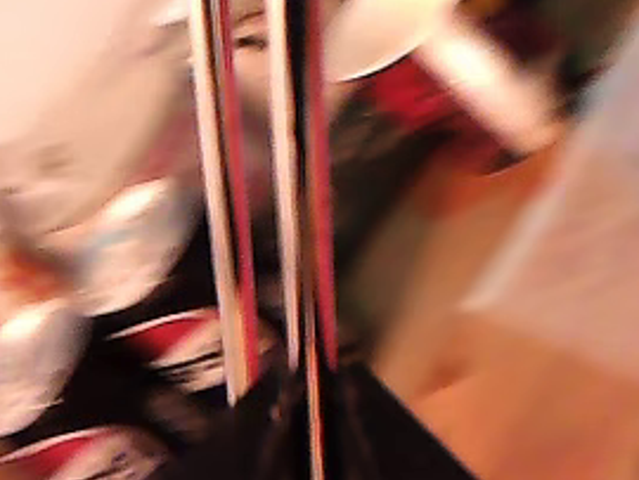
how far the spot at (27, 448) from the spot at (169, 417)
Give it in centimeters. 5.7 centimeters
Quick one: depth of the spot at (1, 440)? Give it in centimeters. 42.6 centimeters
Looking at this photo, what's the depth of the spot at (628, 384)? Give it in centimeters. 35.0 centimeters
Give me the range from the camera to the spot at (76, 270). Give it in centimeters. 44.5 centimeters
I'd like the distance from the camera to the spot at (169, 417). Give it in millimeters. 443 millimeters
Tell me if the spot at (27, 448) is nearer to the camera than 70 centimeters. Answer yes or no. Yes
